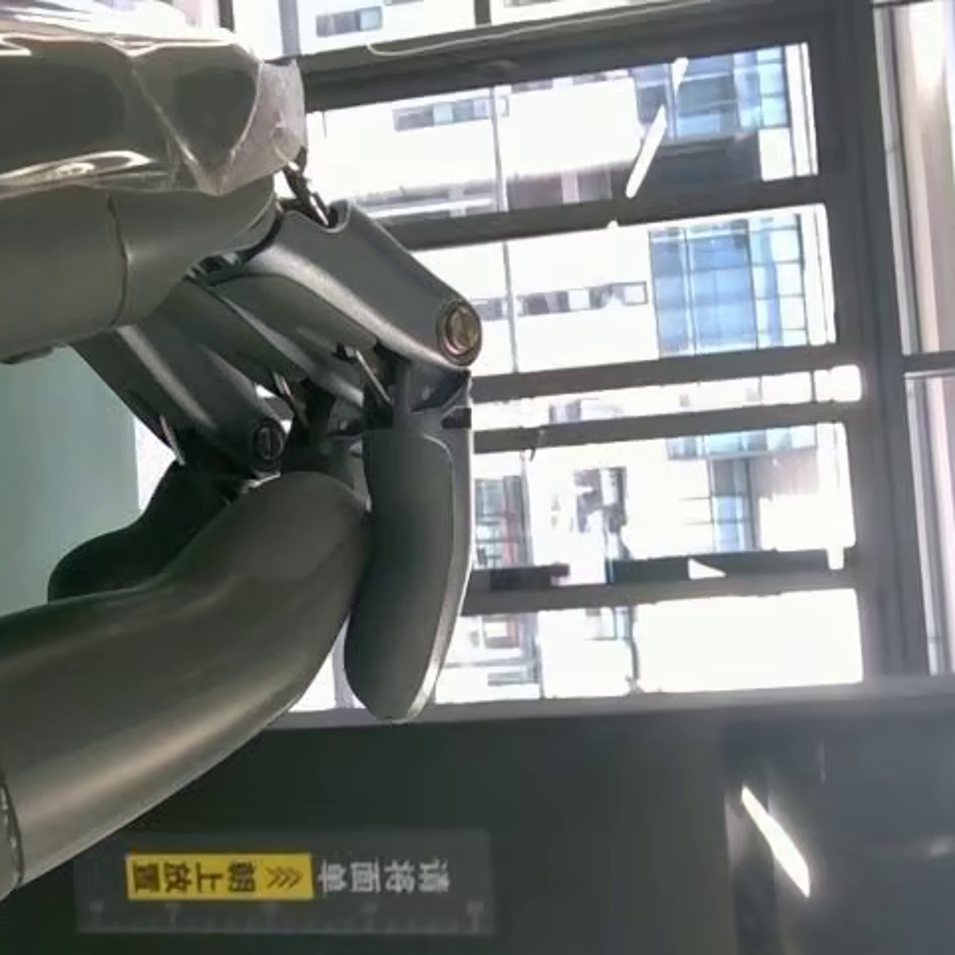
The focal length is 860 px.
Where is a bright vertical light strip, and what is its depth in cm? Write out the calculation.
Pixel: (774, 834)
Edges: (742, 788), (808, 887)
Apparent size = sqrt((808 - 742)^2 + (887 - 788)^2) = 119 px
Physical size ≈ 4.8 cm
Depth = focal length * physical size / apparent size = 860 * 4.8 / 119 = 34.7 cm
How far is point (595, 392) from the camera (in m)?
2.134
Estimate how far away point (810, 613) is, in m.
2.013
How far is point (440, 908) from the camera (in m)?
0.367
